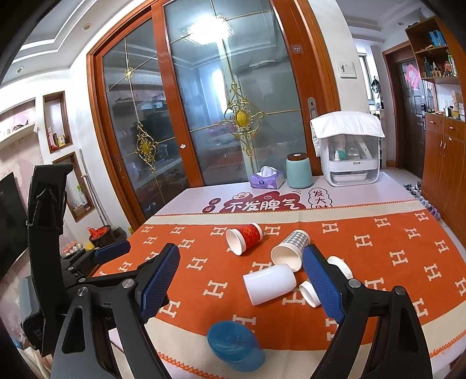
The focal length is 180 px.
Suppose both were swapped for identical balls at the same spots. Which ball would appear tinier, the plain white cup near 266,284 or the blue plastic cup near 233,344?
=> the plain white cup
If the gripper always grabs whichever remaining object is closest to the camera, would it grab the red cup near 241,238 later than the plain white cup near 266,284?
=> yes
